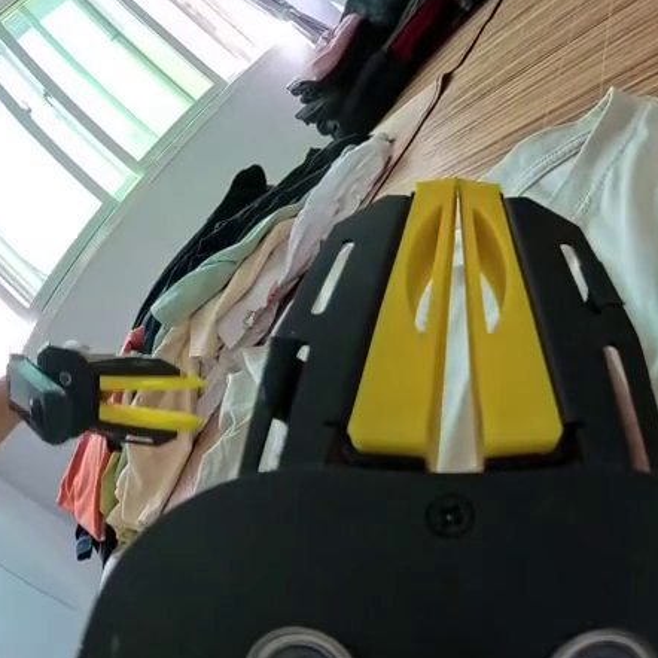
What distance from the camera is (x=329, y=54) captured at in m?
0.99

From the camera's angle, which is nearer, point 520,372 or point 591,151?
point 520,372

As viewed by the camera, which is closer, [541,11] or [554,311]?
[554,311]

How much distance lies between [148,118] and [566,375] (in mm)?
2260

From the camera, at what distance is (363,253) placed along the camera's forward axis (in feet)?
0.30

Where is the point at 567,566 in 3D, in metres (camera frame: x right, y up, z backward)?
(0.026, -0.032, -0.044)

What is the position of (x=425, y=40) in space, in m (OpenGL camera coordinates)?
(0.238, 0.818, -0.972)

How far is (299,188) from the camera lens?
0.65 m

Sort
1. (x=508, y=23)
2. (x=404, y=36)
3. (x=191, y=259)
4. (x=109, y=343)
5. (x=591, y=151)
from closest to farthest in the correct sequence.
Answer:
(x=591, y=151), (x=508, y=23), (x=191, y=259), (x=404, y=36), (x=109, y=343)

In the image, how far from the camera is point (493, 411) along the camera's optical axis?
6.6 cm

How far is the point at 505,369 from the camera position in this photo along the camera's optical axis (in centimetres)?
6.9

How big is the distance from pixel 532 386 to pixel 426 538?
1.24 inches

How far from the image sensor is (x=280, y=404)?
7.8 centimetres

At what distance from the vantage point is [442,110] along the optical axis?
49.9cm

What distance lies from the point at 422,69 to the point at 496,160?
0.84 metres

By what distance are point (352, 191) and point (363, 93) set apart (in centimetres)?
60.8

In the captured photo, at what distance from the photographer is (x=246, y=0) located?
1.86 metres

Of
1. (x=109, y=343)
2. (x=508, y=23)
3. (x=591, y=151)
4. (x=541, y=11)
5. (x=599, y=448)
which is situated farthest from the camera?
(x=109, y=343)

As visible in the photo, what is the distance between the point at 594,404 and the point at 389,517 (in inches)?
1.47

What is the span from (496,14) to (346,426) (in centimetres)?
87.1

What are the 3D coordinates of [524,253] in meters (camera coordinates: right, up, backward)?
(0.042, 0.015, -0.082)

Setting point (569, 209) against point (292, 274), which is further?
point (292, 274)

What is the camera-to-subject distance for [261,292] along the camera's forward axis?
592mm
